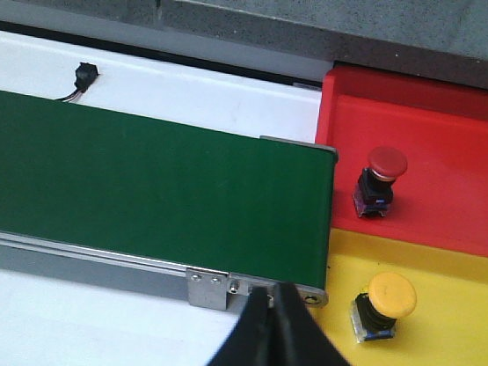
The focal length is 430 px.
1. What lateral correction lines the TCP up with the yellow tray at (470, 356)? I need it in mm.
172 mm to the right or so.
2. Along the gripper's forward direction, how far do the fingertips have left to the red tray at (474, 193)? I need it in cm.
Around 37.5 cm forward.
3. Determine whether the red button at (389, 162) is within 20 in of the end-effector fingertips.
Yep.
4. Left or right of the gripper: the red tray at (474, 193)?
I'd say right.
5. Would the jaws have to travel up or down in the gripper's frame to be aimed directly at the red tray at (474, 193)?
In the gripper's frame, the vertical direction toward the red tray at (474, 193) is down.
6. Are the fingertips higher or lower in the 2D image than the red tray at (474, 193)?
In the 2D image, the fingertips appear lower than the red tray at (474, 193).
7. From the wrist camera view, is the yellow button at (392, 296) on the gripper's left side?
Nope.
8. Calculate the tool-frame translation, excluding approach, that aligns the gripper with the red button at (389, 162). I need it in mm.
Aligning the claw with the red button at (389, 162) in the tool frame takes 106 mm to the right and 39 mm down.
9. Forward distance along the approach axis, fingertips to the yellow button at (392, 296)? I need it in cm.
That'd be 18.9 cm.
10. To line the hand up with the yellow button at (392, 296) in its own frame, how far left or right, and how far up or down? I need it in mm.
Shift 89 mm to the right and 115 mm down.
